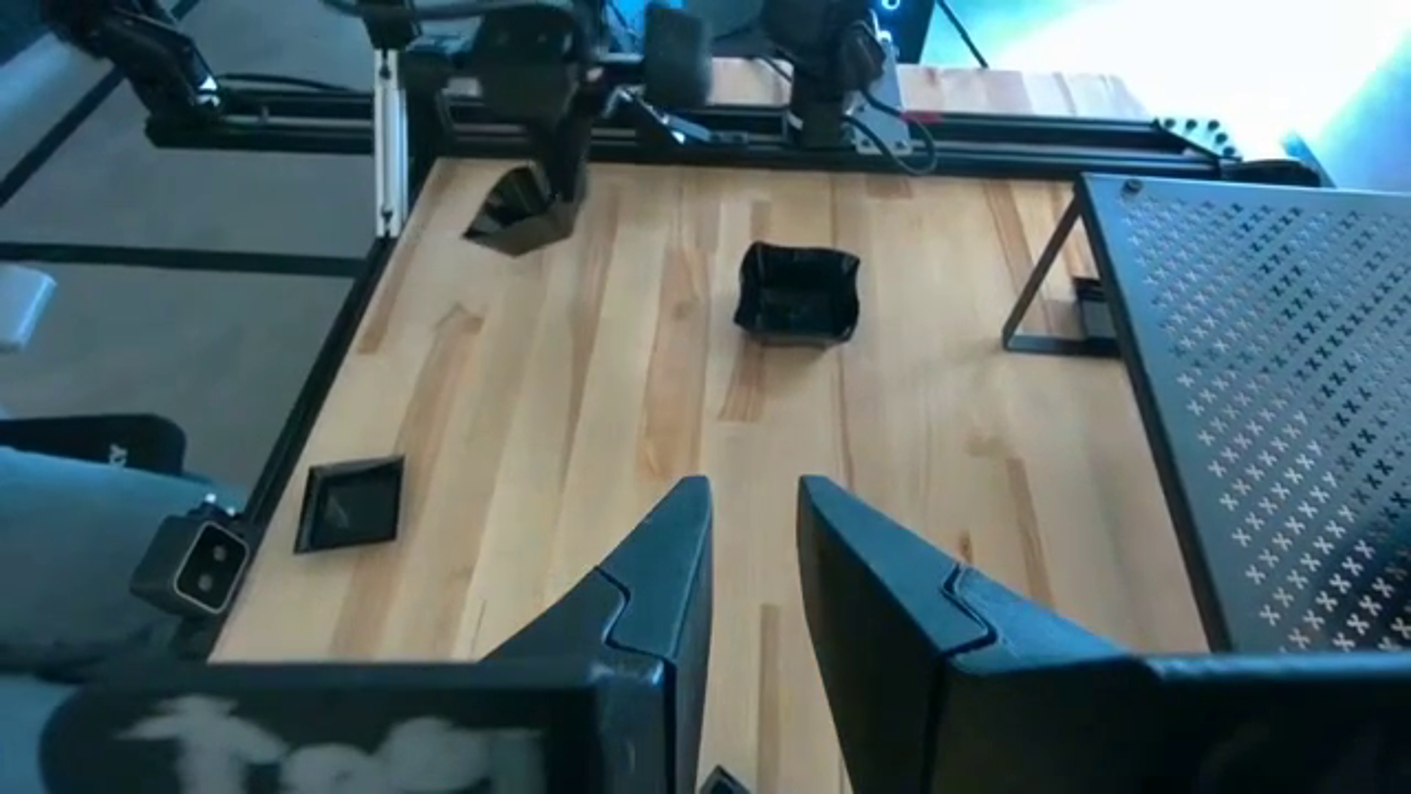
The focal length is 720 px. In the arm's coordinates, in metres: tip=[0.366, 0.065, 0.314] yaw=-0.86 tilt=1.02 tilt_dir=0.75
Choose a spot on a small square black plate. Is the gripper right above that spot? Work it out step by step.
Small square black plate: pixel (349, 514)
Where the gripper would land: below the image
Error right in the image: about -0.256 m
Error up in the image: about 0.167 m
Image right, in the arm's axes = (cos(yaw), sin(yaw)) = (cos(-0.86), sin(-0.86)) = (0.652, -0.758)
Image up, in the arm's axes = (-sin(yaw), cos(yaw)) = (0.758, 0.652)
Move = error right * image right + error up * image up = -0.256 * (0.652, -0.758) + 0.167 * (0.758, 0.652) = (-0.040, 0.303) m
Goal = tip + move = (0.366, 0.065) + (-0.040, 0.303) = (0.326, 0.368) m
Length of the move = sqrt((-0.040)^2 + 0.303^2) = 0.306 m
Lined up (within 0.02 m)? 0.306 >= 0.02, so no
